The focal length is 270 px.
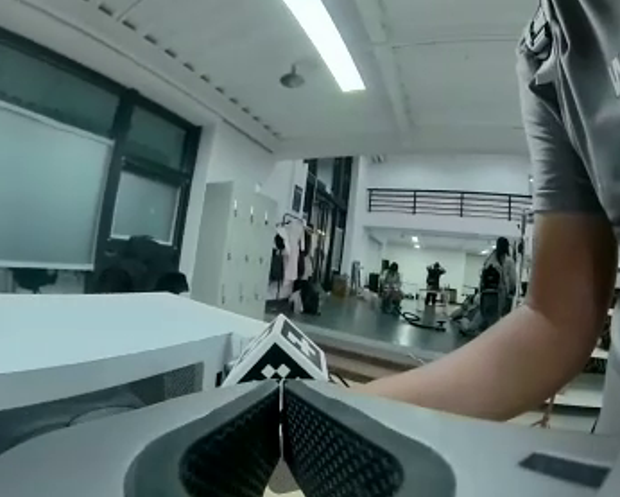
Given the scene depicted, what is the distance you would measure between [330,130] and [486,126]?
1.99 m

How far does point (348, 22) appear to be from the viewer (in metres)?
1.72

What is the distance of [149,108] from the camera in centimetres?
244.5

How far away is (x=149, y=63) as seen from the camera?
1948mm

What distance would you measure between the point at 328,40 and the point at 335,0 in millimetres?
387

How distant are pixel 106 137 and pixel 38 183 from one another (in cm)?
82.8

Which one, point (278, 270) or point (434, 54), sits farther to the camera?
point (278, 270)

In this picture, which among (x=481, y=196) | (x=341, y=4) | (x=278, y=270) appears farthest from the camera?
(x=481, y=196)

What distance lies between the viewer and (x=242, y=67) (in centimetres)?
234.4

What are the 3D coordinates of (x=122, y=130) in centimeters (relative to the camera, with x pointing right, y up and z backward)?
(-182.0, 118.5, -217.2)

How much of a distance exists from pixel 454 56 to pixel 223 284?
3000 mm

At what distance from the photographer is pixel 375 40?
1.65 m

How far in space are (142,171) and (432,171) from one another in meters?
5.61

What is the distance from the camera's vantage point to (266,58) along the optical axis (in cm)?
221.1

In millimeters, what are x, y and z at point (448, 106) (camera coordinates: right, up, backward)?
(1532, 1526, -2626)

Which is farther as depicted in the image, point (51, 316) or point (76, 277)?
point (76, 277)

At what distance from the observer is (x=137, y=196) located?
2442 mm

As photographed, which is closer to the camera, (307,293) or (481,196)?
(307,293)

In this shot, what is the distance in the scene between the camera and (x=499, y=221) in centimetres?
553.3

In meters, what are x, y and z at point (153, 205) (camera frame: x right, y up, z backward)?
(-1.695, 0.475, -2.630)

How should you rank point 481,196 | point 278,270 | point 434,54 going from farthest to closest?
point 481,196, point 278,270, point 434,54

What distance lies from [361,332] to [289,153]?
9.184ft

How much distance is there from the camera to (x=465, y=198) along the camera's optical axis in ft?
18.79
